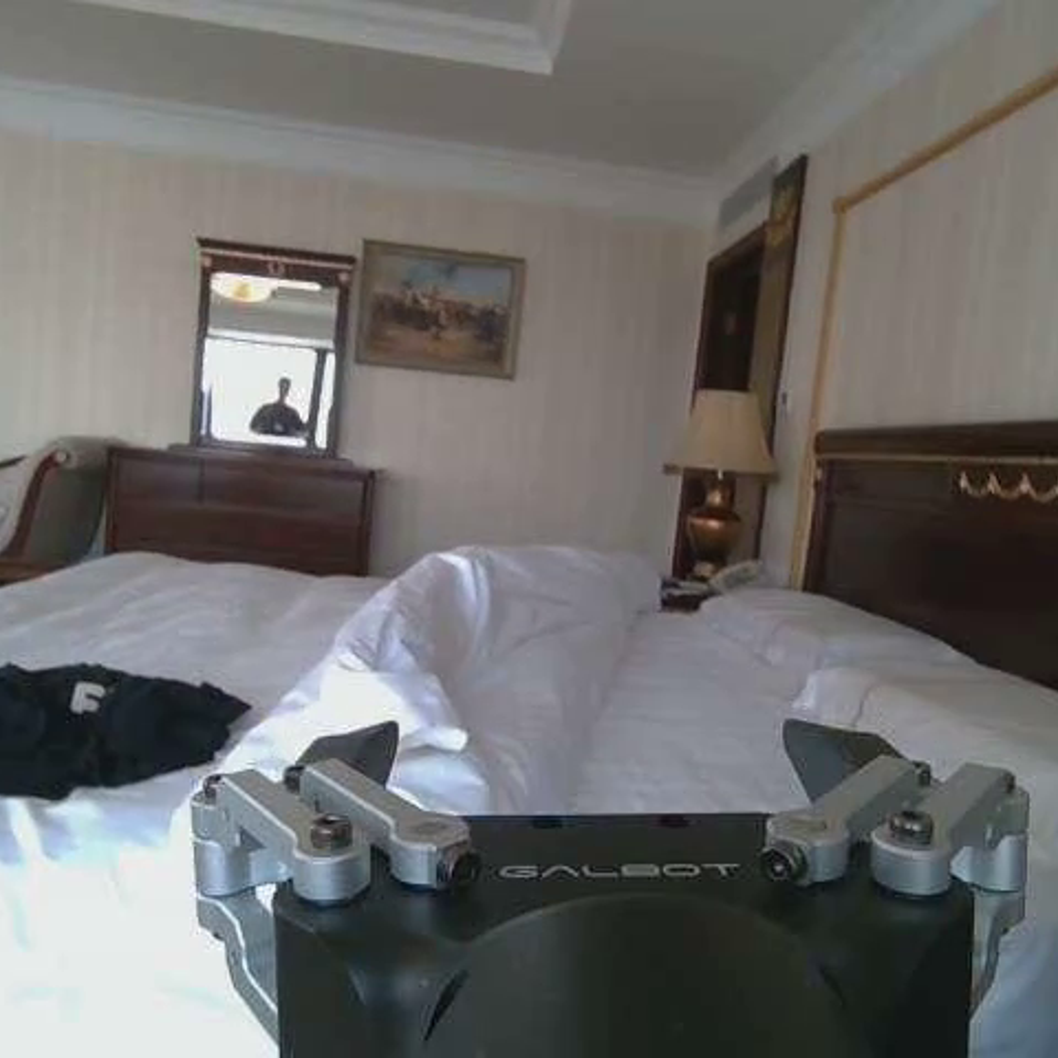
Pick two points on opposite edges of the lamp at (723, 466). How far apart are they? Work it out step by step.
Actual size ≈ 55.8 cm
Edge pixels: (710, 391), (737, 538)
Size in pixels = √((737 − 710)² + (538 − 391)²) = 149 px
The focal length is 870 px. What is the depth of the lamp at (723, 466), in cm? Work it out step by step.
Distance from the camera = focal length × actual size / size in pixels = 870 × 55.8 / 149 = 325.8 cm
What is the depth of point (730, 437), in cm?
316.5
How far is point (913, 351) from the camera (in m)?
2.431
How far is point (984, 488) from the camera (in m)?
1.991
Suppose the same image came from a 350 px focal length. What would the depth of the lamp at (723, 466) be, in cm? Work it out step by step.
Distance from the camera = focal length × actual size / size in pixels = 350 × 55.8 / 149 = 131.1 cm
